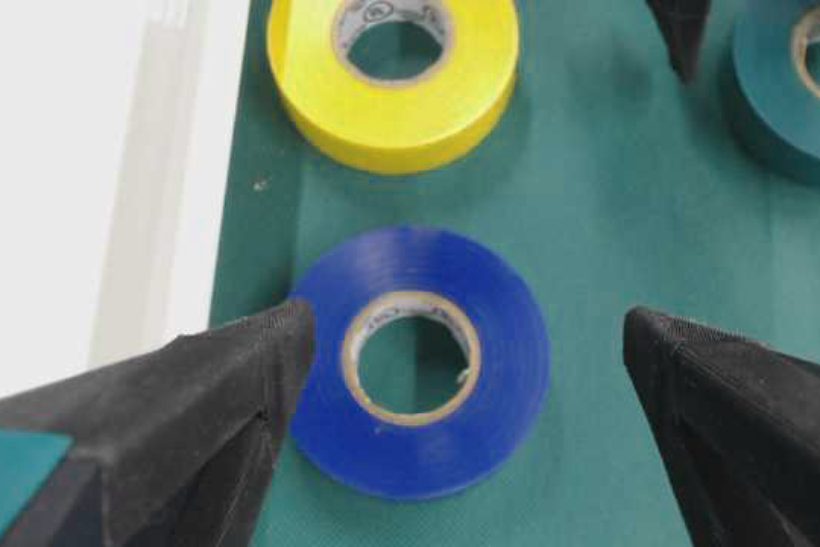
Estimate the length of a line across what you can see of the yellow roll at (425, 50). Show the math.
Actual span ~ 7.3 cm
Edges: (268, 50), (518, 50)
Span in pixels = 518 - 268 = 250 px
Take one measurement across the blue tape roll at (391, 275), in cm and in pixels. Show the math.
Actual span ~ 7.3 cm
Edges: (420, 228), (420, 497)
Span in pixels = 497 - 228 = 269 px
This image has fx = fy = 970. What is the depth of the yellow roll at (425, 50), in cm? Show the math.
Distance from the camera = focal length * actual span / span in pixels = 970 * 7.3 / 250 = 28.3 cm
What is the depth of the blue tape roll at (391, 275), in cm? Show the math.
Distance from the camera = focal length * actual span / span in pixels = 970 * 7.3 / 269 = 26.3 cm
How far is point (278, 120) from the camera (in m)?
0.295
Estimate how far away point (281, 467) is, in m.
0.265
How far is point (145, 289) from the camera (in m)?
0.277
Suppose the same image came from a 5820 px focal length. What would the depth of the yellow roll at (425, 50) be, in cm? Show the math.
Distance from the camera = focal length * actual span / span in pixels = 5820 * 7.3 / 250 = 169.9 cm
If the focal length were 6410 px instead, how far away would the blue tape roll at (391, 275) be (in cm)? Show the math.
Distance from the camera = focal length * actual span / span in pixels = 6410 * 7.3 / 269 = 174.0 cm
